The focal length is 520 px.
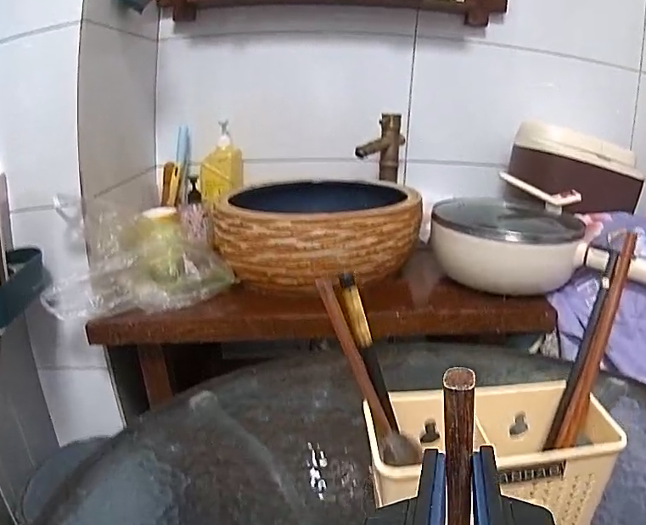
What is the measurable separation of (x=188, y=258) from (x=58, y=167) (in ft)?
0.94

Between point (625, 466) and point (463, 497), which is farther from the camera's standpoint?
point (625, 466)

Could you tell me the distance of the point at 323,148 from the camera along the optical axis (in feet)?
3.91

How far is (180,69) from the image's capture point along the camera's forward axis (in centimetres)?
113.3

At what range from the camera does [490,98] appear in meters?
1.15

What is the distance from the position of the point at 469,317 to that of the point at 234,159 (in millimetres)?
637

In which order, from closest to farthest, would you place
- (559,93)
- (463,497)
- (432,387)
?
(463,497), (432,387), (559,93)

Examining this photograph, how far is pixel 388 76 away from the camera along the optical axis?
114.2 cm

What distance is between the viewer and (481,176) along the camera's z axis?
1.21 metres

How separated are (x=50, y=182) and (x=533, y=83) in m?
1.06

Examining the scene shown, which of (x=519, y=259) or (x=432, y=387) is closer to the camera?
(x=432, y=387)

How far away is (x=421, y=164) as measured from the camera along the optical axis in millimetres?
1203

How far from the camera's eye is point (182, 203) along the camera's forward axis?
1.13 m

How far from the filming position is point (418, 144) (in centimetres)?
118.9

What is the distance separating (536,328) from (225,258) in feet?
1.80

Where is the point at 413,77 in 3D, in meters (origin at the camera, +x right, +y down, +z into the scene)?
(0.189, -0.430, 1.142)

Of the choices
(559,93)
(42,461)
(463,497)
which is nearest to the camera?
(463,497)

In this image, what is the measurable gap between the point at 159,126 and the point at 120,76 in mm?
244

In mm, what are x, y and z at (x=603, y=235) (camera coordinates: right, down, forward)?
(516, -61, 872)

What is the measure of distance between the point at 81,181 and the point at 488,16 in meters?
0.90

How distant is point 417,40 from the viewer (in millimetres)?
1116

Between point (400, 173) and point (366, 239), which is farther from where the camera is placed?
point (400, 173)

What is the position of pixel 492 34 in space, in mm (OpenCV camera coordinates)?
(366, -552, 1105)
